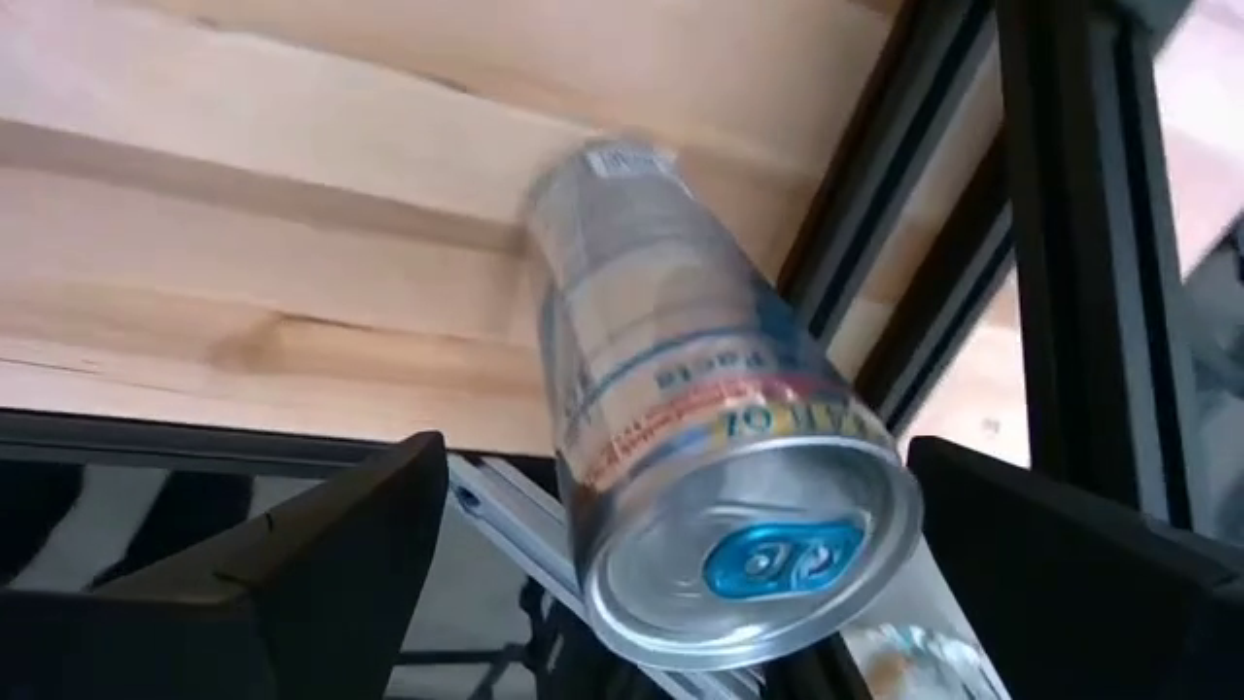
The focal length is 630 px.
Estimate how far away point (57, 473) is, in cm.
20.9
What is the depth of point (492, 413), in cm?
23.7
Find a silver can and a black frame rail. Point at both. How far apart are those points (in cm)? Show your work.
Silver can: at (710, 438), depth ≈ 8.8 cm
Black frame rail: at (1060, 214), depth ≈ 12.7 cm
Difference in the image plane ≈ 8.6 cm
Depth difference = 12.7 − 8.8 = 3.9 cm
Total distance = √(difference in the image plane² + depth difference²) = √(8.6² + 3.9²) = 9.4 cm
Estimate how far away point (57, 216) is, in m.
0.170
